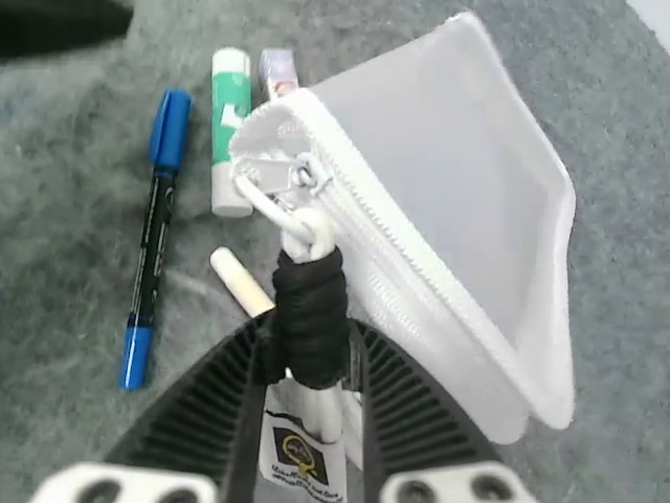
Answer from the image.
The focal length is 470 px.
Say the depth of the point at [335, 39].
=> Its depth is about 28.8 centimeters.
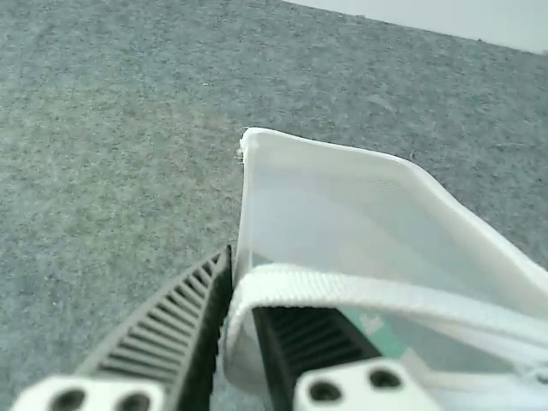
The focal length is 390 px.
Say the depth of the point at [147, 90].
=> Its depth is about 31.9 centimeters.
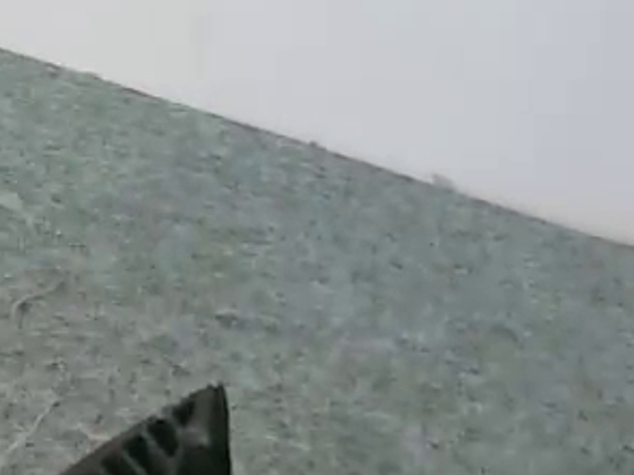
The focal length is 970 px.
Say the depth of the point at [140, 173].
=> Its depth is about 44.3 centimeters.
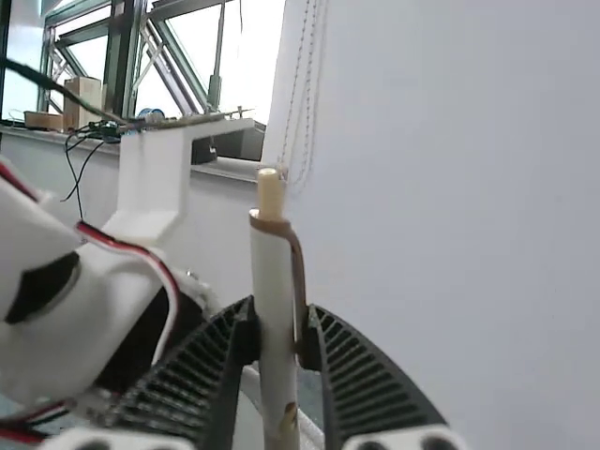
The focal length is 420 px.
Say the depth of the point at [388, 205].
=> Its depth is about 53.0 centimeters.
